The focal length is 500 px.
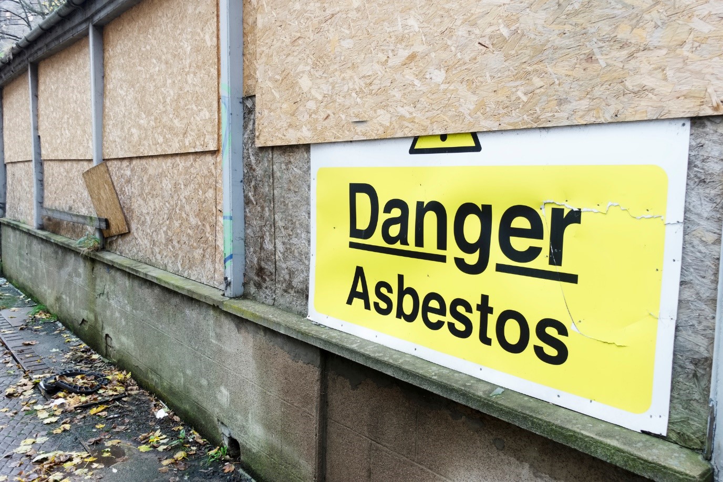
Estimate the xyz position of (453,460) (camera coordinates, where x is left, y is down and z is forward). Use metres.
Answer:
(-0.42, 1.01, 2.31)

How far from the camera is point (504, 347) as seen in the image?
81.0 inches

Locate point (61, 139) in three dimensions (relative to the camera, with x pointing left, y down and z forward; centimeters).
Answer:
(448, -151, 751)

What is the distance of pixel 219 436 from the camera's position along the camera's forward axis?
4055 mm

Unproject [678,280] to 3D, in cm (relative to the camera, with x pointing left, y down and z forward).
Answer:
(-103, 13, 163)

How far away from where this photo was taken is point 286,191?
3291 mm

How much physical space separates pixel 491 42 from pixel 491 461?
1.77 metres

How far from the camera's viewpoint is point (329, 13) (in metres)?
2.83

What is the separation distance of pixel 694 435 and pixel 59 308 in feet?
27.1

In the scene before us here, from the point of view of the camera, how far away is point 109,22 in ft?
19.4

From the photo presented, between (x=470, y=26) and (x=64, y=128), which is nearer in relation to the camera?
(x=470, y=26)

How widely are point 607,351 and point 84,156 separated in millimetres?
6871

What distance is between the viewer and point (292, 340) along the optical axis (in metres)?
3.20

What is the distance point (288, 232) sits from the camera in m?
3.29

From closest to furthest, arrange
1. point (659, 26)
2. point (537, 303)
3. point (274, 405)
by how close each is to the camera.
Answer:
point (659, 26), point (537, 303), point (274, 405)

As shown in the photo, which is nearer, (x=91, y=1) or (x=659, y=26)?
(x=659, y=26)

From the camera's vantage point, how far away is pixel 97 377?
5453 millimetres

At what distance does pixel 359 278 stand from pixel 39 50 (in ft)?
25.7

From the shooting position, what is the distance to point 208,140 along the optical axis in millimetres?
4082

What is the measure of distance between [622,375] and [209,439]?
3477mm

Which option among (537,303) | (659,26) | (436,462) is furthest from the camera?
(436,462)

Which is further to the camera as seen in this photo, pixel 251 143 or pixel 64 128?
pixel 64 128

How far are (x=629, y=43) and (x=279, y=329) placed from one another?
2.40 meters
